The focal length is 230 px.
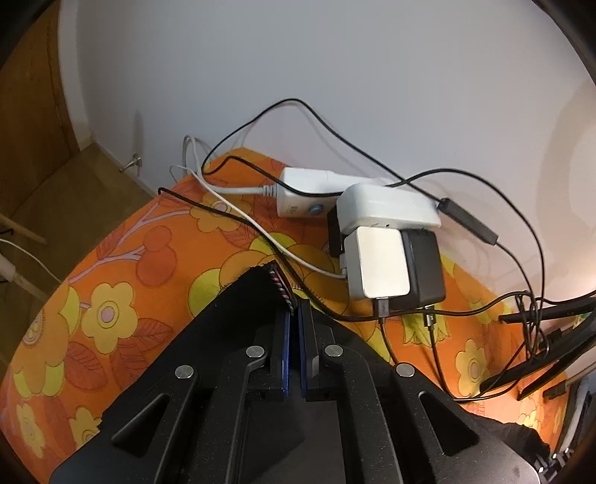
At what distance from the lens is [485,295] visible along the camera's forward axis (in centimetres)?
21.5

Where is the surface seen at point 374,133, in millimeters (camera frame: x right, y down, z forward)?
(81, -115, 199)

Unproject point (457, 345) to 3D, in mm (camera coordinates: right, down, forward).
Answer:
(169, 101, 174)

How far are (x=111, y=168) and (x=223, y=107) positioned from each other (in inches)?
33.17

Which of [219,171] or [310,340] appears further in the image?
[219,171]

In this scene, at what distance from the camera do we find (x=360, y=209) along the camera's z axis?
0.159 meters

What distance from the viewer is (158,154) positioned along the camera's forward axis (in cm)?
46.8

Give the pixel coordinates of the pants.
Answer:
(253, 294)

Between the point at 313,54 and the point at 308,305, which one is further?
the point at 313,54

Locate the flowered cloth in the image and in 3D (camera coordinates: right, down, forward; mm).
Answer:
(122,268), at (-164, 20, 172)

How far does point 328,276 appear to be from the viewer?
19.7 cm

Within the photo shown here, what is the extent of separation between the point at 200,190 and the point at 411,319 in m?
0.261

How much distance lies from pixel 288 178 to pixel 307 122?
4.06 inches

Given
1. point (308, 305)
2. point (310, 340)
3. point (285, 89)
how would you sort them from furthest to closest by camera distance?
point (285, 89) > point (308, 305) > point (310, 340)

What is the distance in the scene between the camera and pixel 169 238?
0.199 m

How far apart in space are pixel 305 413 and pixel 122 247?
22.2 cm

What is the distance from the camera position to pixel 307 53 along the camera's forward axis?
0.564ft

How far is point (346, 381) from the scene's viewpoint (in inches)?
2.37

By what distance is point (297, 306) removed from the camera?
0.113 m
